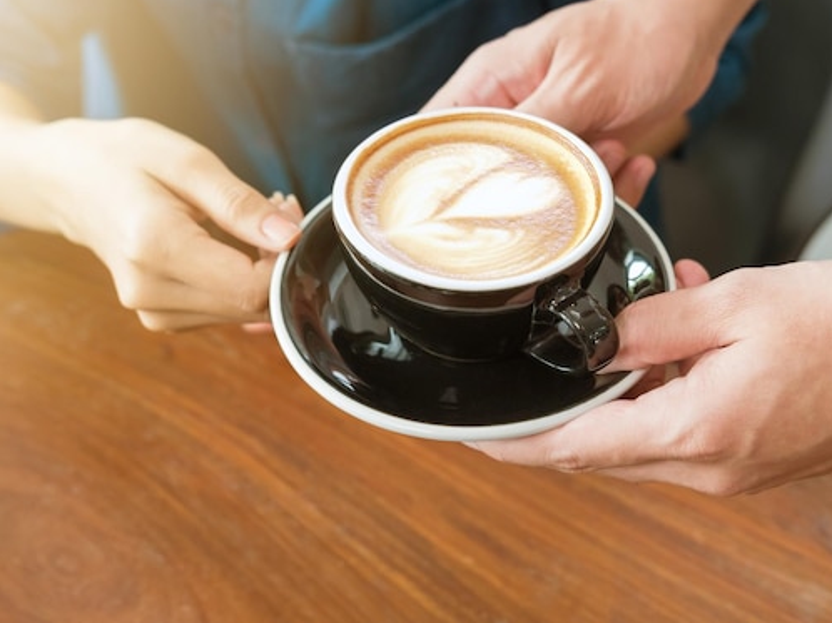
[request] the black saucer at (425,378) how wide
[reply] roughly 13.5 cm
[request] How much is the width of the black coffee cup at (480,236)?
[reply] roughly 9.7 cm
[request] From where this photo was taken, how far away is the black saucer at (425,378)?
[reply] roughly 51.2 cm
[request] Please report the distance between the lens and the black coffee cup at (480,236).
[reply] roughly 51.2 cm
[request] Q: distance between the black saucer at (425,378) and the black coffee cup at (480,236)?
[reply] roughly 5.7 cm
